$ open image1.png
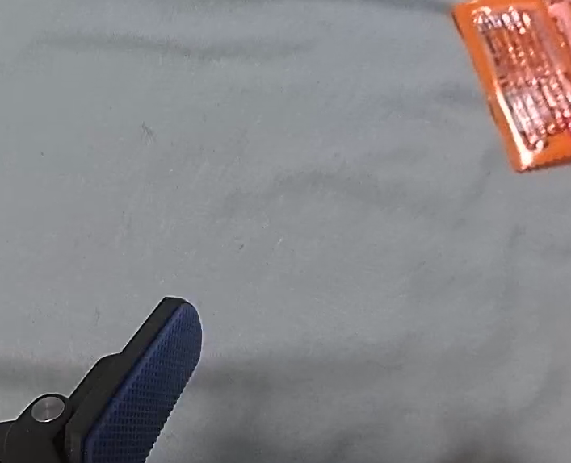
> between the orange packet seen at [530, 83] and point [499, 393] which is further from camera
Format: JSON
{"result": "orange packet seen at [530, 83]"}
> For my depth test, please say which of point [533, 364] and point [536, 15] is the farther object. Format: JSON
{"result": "point [536, 15]"}
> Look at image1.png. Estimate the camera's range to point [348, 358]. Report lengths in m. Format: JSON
{"result_m": 0.212}
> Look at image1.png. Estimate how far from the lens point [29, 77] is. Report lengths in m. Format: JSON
{"result_m": 0.243}
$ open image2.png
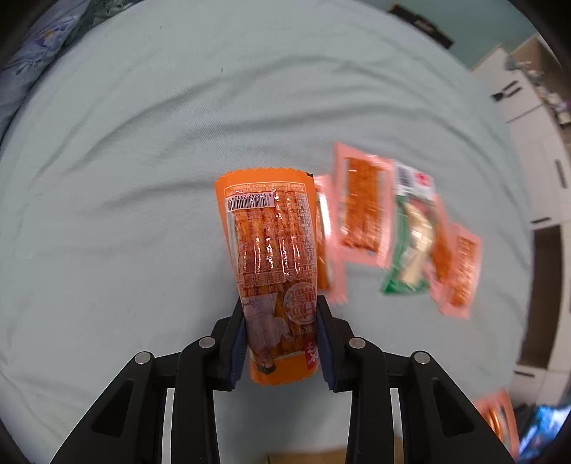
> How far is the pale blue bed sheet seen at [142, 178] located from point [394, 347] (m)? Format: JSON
{"result_m": 0.279}
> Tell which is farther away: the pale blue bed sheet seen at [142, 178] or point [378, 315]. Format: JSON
{"result": "point [378, 315]"}
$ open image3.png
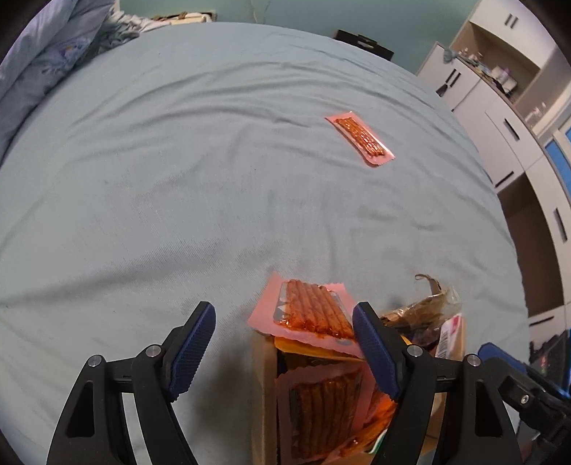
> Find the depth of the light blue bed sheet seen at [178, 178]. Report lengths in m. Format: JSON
{"result_m": 0.210}
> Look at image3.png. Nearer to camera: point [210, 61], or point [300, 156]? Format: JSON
{"result": "point [300, 156]"}
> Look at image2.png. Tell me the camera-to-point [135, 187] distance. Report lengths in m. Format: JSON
{"result_m": 0.154}
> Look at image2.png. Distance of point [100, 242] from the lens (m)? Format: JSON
{"result_m": 0.143}
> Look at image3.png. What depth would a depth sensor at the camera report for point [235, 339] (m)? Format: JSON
{"result_m": 0.160}
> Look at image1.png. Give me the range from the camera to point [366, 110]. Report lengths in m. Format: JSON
{"result_m": 0.247}
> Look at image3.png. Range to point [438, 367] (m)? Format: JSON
{"result_m": 0.059}
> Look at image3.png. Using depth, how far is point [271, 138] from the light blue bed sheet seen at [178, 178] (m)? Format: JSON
{"result_m": 0.121}
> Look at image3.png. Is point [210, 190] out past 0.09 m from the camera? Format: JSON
{"result": true}
